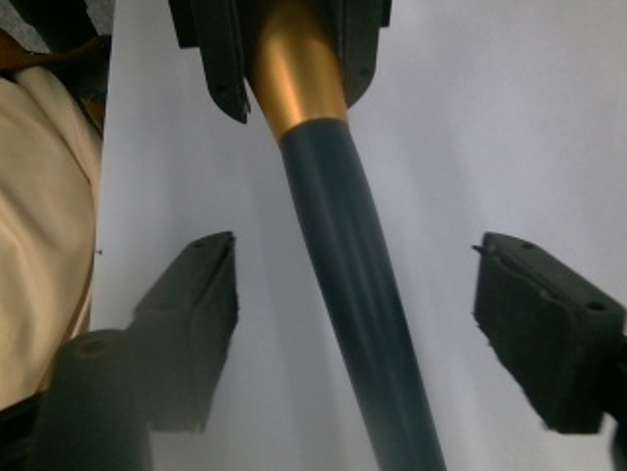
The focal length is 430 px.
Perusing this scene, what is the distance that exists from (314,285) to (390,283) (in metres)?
0.08

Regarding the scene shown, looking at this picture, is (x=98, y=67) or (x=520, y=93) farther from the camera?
(x=98, y=67)

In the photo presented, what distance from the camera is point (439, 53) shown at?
6.87 inches

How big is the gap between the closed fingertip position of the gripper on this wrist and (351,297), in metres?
0.03

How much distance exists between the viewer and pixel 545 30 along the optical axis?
173 mm

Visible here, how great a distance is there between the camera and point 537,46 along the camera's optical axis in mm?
172

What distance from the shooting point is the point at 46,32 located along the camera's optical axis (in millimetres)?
421

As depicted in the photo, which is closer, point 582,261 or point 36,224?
point 582,261

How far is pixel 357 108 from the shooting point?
173 millimetres

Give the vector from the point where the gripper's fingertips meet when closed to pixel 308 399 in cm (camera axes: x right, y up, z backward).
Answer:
(-1.2, -5.2, -3.8)

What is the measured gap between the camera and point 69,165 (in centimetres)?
26.9

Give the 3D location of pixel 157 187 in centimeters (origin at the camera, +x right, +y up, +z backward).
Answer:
(-6.3, 1.9, -17.2)

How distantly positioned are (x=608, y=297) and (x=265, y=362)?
0.377 feet

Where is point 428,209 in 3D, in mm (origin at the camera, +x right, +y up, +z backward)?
(44, 10, -161)

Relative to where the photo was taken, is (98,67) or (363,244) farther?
(98,67)

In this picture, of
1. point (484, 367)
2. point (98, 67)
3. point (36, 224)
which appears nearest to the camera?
point (484, 367)

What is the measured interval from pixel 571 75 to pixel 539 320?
0.14 meters

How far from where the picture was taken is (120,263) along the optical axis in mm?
166

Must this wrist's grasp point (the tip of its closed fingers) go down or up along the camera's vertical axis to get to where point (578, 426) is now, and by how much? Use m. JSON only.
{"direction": "down", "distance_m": 0.025}

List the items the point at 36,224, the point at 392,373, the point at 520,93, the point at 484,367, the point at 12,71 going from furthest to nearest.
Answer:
the point at 12,71 > the point at 36,224 > the point at 520,93 > the point at 484,367 > the point at 392,373

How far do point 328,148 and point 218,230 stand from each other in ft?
0.30

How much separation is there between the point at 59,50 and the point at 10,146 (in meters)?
0.24

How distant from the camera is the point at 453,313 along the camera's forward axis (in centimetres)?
15.3

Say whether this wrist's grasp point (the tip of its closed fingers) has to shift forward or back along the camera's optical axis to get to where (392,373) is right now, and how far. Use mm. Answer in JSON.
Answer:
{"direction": "back", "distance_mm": 32}

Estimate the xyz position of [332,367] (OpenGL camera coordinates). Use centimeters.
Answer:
(0.7, -4.7, -15.2)

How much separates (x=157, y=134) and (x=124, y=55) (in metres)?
0.04

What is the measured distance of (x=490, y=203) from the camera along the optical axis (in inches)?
6.29
